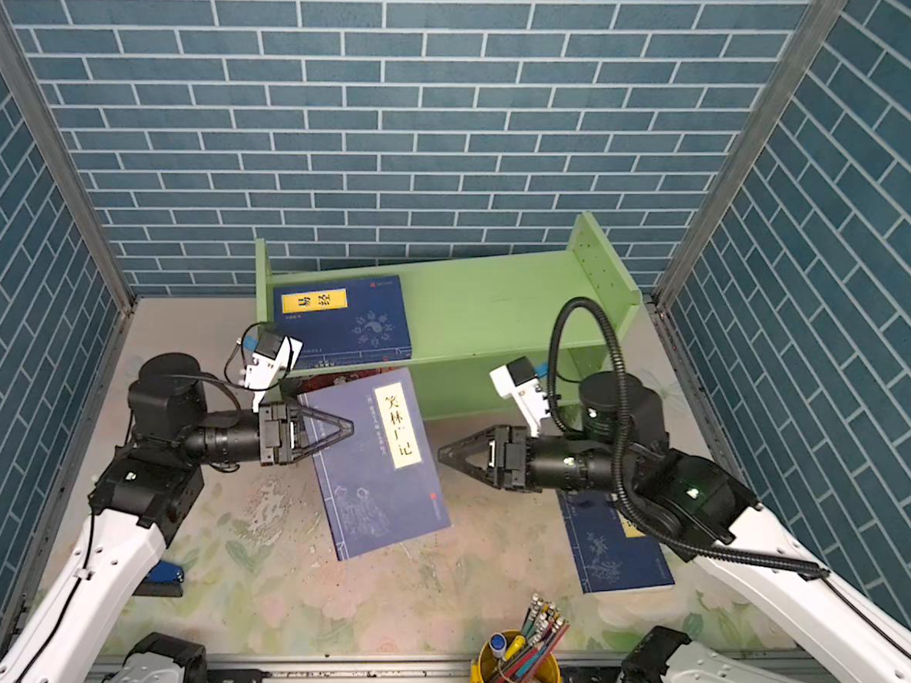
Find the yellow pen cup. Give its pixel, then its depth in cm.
(514, 678), 69.0 cm
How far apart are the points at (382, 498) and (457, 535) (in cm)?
32.8
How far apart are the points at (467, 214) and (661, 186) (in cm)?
36.7
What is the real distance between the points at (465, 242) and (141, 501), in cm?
85.2
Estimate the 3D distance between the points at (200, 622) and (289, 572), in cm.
14.2
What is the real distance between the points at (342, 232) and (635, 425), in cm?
77.6
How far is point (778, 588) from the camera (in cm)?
44.9
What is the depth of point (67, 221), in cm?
107.9
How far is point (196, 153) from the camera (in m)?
1.02
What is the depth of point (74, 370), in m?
1.09
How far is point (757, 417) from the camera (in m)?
0.98
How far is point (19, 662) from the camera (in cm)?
41.8
